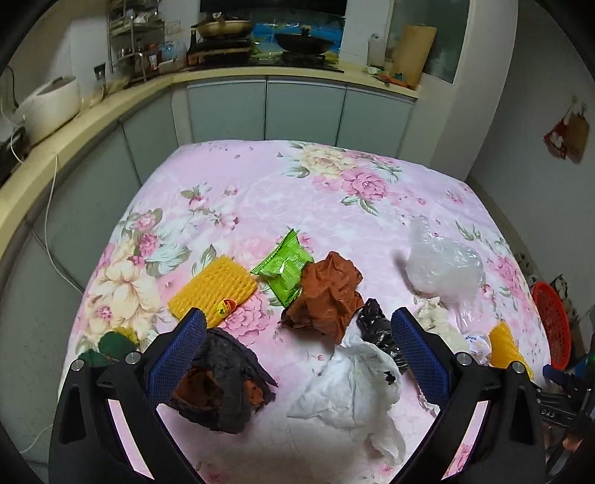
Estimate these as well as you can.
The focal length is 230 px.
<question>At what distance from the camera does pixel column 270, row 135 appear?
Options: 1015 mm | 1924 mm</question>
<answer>1015 mm</answer>
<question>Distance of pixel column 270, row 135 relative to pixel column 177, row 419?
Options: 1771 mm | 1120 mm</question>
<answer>1120 mm</answer>
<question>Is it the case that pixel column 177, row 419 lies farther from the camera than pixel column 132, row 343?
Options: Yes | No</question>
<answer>No</answer>
